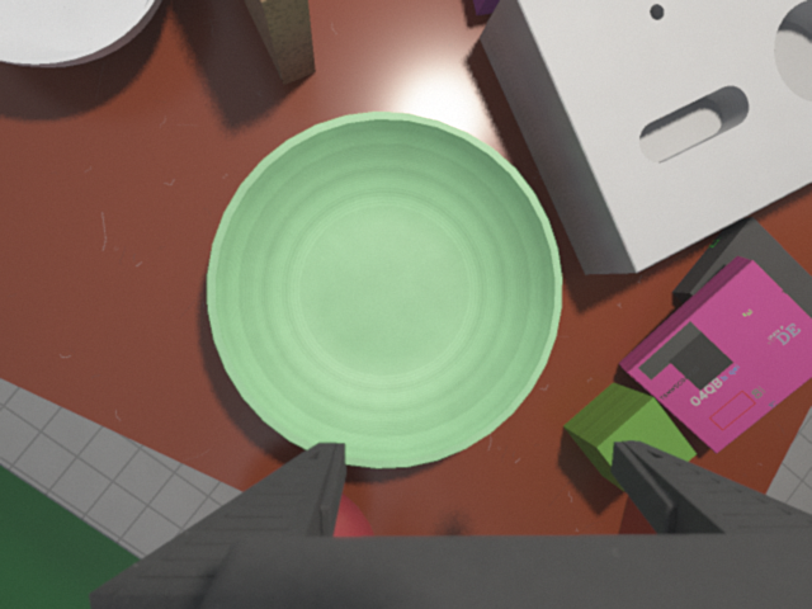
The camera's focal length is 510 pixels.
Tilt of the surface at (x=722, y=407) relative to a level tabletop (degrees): 17
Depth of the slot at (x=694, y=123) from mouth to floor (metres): 0.015
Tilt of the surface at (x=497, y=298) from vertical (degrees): 56
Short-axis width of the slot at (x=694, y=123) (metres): 0.017
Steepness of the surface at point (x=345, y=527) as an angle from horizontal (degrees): 66
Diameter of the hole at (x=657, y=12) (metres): 0.006
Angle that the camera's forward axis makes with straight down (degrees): 8
